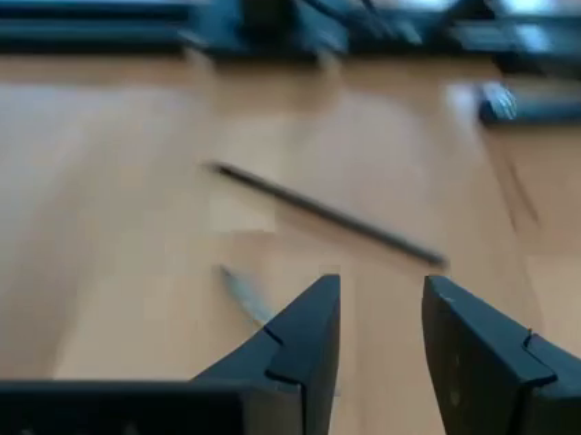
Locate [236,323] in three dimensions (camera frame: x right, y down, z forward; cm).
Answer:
(-2.6, 5.2, 22.5)

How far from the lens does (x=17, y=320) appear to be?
236 millimetres

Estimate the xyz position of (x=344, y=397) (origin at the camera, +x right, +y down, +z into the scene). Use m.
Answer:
(0.024, 0.080, 0.195)

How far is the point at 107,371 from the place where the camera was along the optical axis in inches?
8.43

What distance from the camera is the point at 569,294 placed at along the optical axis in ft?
0.717

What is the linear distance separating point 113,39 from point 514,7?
0.352 meters

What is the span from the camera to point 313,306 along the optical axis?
84mm

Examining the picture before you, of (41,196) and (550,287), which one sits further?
(41,196)

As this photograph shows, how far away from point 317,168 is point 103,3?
0.269 metres

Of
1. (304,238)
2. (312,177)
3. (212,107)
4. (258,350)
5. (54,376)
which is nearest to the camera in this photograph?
(258,350)

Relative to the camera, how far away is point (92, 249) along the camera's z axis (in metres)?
0.263

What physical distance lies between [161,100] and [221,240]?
0.502 feet

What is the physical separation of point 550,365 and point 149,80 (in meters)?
0.376

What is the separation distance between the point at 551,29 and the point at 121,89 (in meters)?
0.367

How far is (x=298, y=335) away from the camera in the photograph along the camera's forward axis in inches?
2.83

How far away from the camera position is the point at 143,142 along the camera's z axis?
1.063 ft

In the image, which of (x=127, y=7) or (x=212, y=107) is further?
(x=127, y=7)

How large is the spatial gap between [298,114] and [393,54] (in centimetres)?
10.9

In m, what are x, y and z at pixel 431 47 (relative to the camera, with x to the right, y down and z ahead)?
(0.120, -0.144, 0.364)

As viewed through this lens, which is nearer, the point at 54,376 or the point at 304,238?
the point at 54,376

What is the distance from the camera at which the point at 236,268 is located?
24.6cm

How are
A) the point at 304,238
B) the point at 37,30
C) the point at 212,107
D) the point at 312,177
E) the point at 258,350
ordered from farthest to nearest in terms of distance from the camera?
1. the point at 37,30
2. the point at 212,107
3. the point at 312,177
4. the point at 304,238
5. the point at 258,350

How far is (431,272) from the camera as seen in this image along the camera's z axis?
0.770ft
